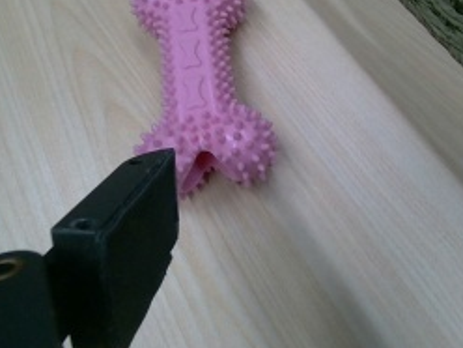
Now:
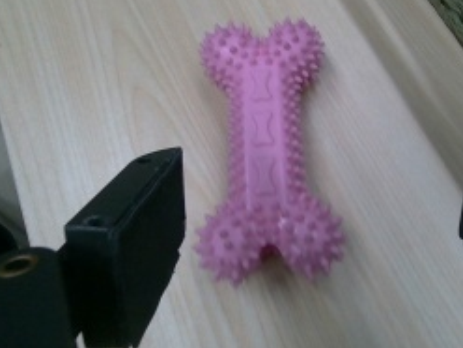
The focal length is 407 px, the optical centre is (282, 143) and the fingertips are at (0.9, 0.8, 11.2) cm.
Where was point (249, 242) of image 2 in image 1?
[182, 148]
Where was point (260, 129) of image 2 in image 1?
[188, 54]
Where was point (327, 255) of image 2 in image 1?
[258, 152]
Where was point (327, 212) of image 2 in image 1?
[256, 116]
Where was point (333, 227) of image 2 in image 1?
[262, 127]
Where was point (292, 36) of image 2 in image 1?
out of view
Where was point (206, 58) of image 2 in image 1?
[135, 5]
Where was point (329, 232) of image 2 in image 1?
[258, 131]
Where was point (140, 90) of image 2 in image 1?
[80, 51]
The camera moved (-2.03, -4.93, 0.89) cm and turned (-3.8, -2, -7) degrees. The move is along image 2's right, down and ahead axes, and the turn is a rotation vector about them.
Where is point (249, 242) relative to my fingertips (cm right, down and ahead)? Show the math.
Match in image 1: (182, 148)
Lens distortion: small
Without the rotation = (182, 148) rotated by (3.8, 2, 7) degrees = (198, 110)
Shift in y = 110 - 242 = -132 px
Pixels from centre = 110 - 143 = -33 px
Depth = (focal length × move down - pixels from centre × move ahead) / shift = (407 × (-4.93) - (-33) × 0.89) / (-132) = (-2006.51 - (-29.37)) / (-132) = -1977.14 / (-132) = 15.0 cm
Right of the camera = (x - centre x) × depth / focal length = (249 - 282) × 15.0 / 407 = -1.2 cm
Down from the camera = (y - centre y) × depth / focal length = (242 - 143) × 15.0 / 407 = 3.6 cm
From the fingertips = (right, down, depth) - fingertips = (-1.2, 3.6, 15.0) - (0.9, 0.8, 11.2) = (-2.1, 2.8, 3.8) cm
Would closing now pinch that exact spot? no
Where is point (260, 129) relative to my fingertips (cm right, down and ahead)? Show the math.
Match in image 1: (188, 54)
Lens distortion: small
Without the rotation = (188, 54) rotated by (3.8, 2, 7) degrees = (215, 16)
Shift in y = 16 - 129 = -113 px
Pixels from centre = 16 - 143 = -127 px
Depth = (focal length × move down - pixels from centre × move ahead) / shift = (407 × (-4.93) - (-127) × 0.89) / (-113) = (-2006.51 - (-113.03)) / (-113) = -1893.48 / (-113) = 16.8 cm
Right of the camera = (x - centre x) × depth / focal length = (260 - 282) × 16.8 / 407 = -0.9 cm
Down from the camera = (y - centre y) × depth / focal length = (129 - 143) × 16.8 / 407 = -0.6 cm
From the fingertips = (right, down, depth) - fingertips = (-0.9, -0.6, 16.8) - (0.9, 0.8, 11.2) = (-1.8, -1.4, 5.6) cm
Would closing now pinch that exact spot? no
